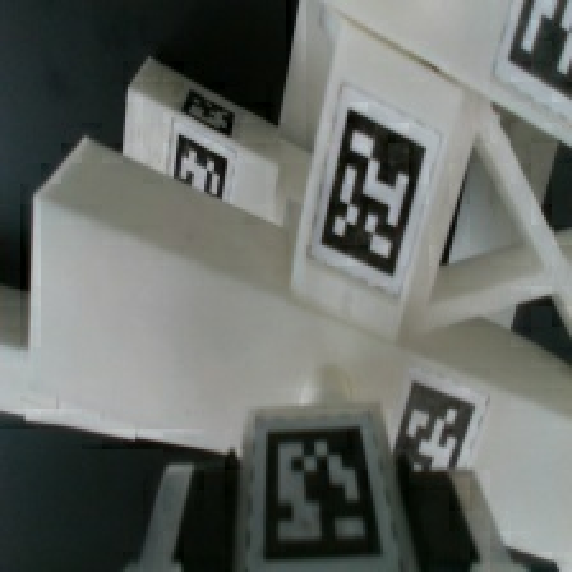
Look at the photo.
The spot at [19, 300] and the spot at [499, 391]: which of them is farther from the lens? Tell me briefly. The spot at [19, 300] sits farther back.
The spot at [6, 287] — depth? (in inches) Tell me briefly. Close to 8.0 in.
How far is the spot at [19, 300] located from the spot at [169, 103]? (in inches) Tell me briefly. Around 4.2 in, point to point.
